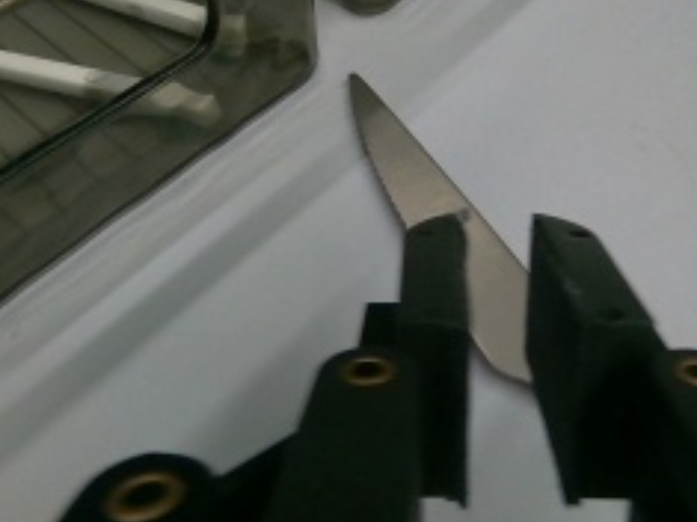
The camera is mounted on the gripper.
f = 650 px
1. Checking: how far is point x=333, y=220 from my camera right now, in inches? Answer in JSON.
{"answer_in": 6.5}
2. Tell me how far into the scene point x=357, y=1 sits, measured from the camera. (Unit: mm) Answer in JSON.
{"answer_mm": 200}
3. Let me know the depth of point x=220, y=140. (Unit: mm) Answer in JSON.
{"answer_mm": 178}
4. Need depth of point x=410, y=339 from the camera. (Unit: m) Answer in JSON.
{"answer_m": 0.075}
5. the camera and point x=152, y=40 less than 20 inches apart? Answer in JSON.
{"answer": true}
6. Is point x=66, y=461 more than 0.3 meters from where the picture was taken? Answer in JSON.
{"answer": false}
